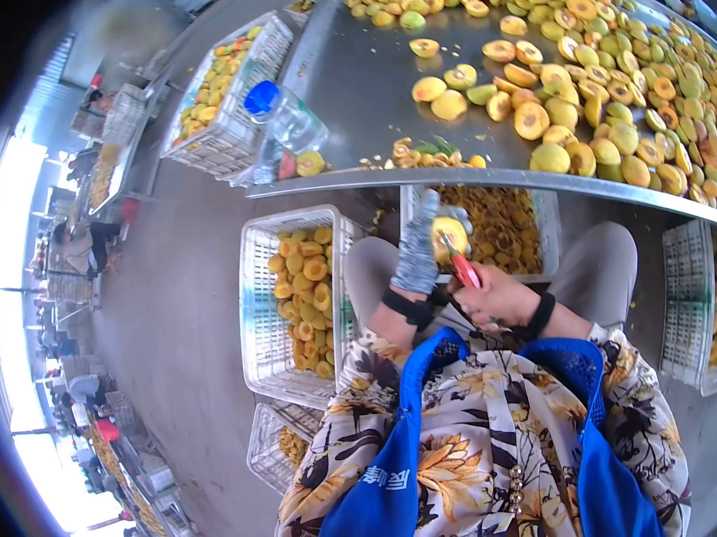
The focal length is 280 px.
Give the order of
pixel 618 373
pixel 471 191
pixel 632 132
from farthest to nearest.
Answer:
pixel 471 191, pixel 632 132, pixel 618 373

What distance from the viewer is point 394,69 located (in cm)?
52.0

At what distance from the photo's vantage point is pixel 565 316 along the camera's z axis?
0.255 m

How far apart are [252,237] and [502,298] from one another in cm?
75.5

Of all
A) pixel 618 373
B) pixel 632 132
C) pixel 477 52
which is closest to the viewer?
pixel 618 373

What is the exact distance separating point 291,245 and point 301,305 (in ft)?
0.637

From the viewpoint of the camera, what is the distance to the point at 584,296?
33.5cm

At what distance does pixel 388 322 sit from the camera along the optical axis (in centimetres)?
35.0

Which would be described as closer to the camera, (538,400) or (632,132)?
(538,400)

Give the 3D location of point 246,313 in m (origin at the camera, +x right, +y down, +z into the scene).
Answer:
(-0.351, 0.135, 0.800)

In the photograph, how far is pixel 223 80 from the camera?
604mm

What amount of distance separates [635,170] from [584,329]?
0.318 m

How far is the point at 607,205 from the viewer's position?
0.613 meters

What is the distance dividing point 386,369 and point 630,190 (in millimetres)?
493

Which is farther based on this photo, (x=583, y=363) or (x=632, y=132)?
(x=632, y=132)

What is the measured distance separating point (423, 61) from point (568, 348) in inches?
25.97

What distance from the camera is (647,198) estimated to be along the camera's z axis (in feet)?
0.830

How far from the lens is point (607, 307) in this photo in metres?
0.305

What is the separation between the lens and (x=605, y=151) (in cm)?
28.5

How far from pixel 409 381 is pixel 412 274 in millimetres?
140

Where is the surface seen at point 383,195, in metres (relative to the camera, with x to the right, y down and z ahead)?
(0.083, -0.250, 0.917)

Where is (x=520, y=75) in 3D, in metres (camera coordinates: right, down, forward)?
(0.292, -0.380, 0.362)

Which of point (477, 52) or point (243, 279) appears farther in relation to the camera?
point (243, 279)
